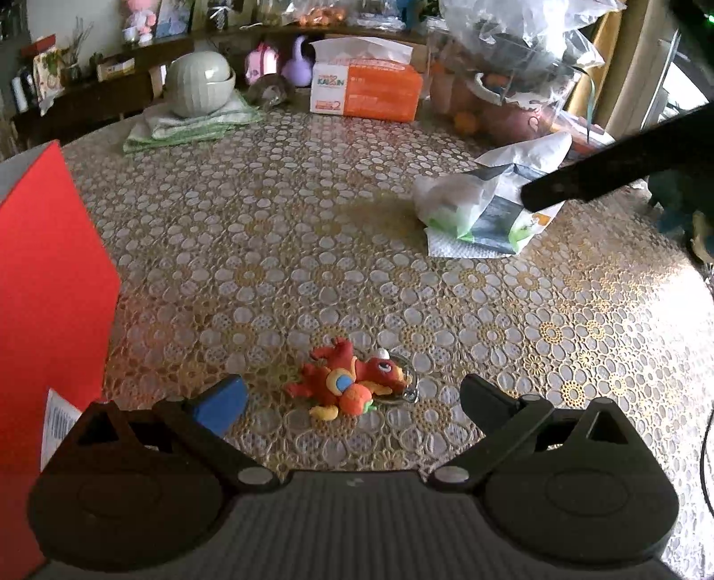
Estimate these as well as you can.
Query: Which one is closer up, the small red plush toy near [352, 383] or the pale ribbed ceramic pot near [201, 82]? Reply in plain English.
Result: the small red plush toy
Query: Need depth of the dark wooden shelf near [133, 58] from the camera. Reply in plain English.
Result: Roughly 108.0cm.
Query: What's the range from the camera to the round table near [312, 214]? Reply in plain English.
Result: 24.2cm from the camera.
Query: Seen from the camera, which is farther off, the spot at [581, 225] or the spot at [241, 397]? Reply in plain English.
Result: The spot at [581, 225] is farther.
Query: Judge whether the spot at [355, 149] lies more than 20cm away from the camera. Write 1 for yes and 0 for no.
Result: 1
